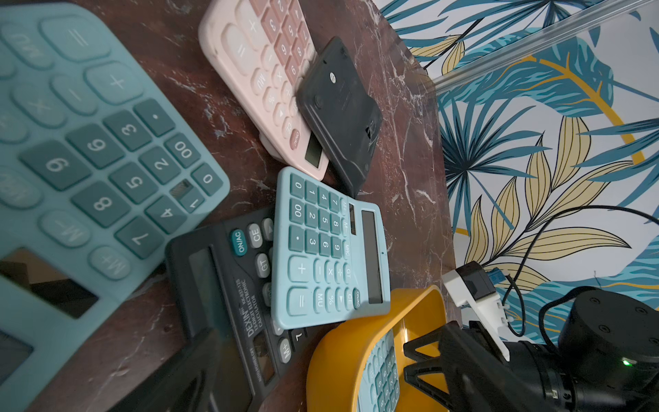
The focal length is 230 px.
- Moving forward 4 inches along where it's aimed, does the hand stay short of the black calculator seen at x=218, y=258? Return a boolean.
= False
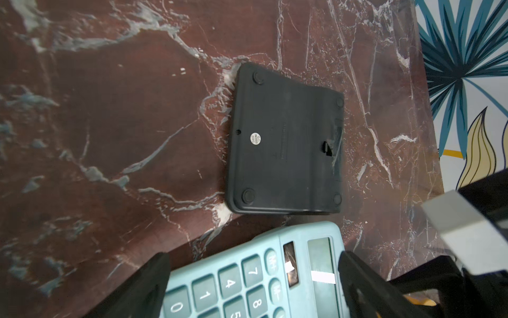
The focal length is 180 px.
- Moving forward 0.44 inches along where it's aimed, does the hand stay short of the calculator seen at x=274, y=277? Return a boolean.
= True
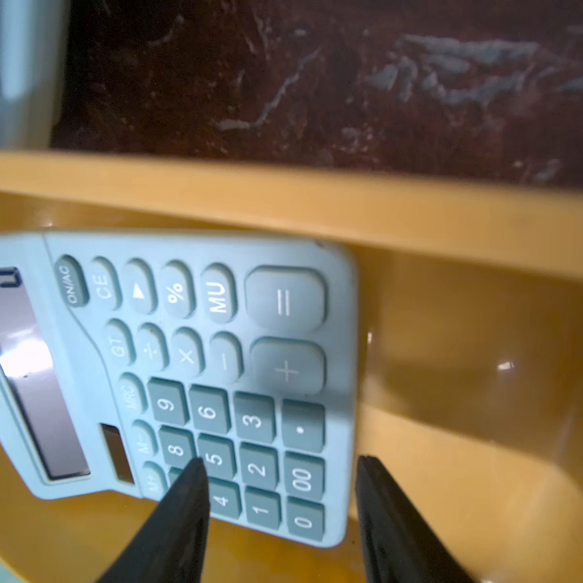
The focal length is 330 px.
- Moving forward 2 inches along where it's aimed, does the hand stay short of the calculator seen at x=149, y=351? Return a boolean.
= False
